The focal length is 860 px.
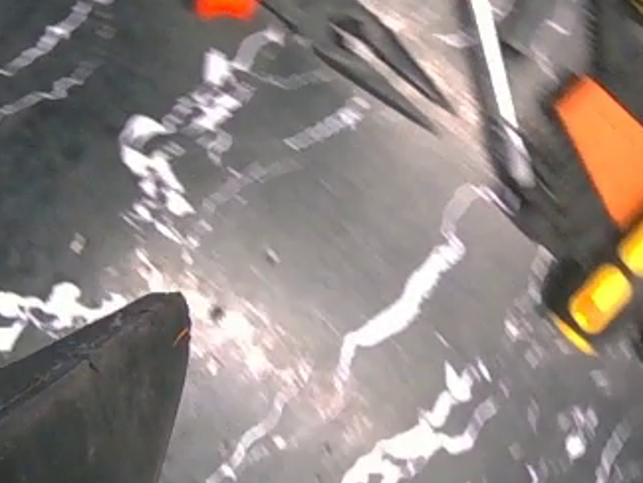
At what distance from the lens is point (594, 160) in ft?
0.893

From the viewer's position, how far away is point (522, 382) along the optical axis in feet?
1.007

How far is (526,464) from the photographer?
1.043 ft

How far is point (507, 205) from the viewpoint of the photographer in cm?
28.5

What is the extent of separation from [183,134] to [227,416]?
9.6cm

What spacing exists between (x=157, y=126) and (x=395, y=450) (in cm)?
13.9

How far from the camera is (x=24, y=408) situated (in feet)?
0.330

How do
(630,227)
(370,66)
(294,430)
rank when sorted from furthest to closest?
(294,430) → (630,227) → (370,66)

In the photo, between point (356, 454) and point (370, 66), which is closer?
point (370, 66)

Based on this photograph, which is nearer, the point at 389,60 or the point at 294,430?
the point at 389,60

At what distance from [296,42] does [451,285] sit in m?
0.096

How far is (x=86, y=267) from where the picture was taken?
10.78 inches

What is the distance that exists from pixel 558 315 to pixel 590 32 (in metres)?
0.096

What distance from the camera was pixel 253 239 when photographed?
0.278 metres

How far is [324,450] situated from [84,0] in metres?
0.164

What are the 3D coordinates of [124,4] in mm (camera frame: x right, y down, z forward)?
(-55, -67, 252)

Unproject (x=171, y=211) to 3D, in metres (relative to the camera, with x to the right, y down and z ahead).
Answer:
(-0.045, -0.009, 0.272)

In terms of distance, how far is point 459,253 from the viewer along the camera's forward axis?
0.289 m

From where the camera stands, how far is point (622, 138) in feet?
0.890

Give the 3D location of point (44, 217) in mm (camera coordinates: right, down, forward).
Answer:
(-80, -7, 268)

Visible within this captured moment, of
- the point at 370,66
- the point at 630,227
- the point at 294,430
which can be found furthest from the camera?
the point at 294,430

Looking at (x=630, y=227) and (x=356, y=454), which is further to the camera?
(x=356, y=454)

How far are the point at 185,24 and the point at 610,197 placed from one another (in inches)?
5.69
